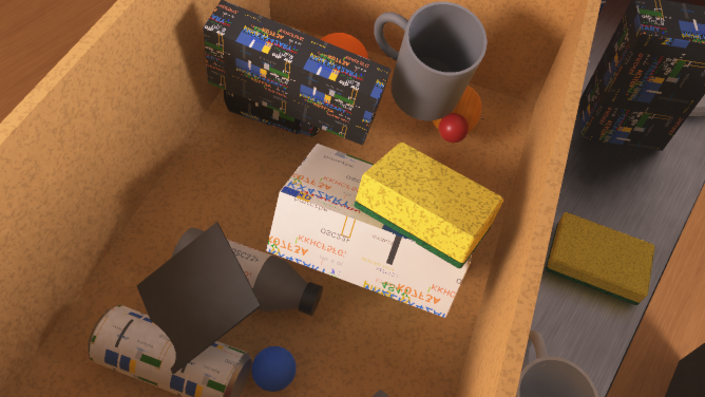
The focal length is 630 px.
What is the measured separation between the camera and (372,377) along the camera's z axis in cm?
60.4

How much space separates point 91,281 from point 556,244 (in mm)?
479

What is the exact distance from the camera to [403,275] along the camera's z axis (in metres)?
0.541

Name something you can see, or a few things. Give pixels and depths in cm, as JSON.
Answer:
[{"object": "mug", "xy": [439, 49], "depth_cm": 70.1}, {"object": "box", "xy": [292, 72], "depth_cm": 62.0}]

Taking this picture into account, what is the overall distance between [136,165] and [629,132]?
1.889 feet

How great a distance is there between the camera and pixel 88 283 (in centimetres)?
64.2

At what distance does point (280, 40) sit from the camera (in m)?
0.619

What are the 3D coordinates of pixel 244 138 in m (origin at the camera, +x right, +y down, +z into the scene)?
(-0.127, -0.070, 0.752)

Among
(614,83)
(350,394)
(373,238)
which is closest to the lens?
(373,238)

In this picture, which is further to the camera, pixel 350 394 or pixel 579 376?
pixel 350 394

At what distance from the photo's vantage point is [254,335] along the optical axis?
0.621 metres

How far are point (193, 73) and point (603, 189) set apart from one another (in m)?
0.495

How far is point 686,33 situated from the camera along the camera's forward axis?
647 mm

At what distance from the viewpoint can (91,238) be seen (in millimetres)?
622

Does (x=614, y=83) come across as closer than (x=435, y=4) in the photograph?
No

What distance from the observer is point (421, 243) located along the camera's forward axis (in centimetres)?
51.8

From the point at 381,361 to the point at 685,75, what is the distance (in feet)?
1.493

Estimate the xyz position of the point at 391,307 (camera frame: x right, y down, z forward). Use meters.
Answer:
(0.039, 0.111, 0.644)
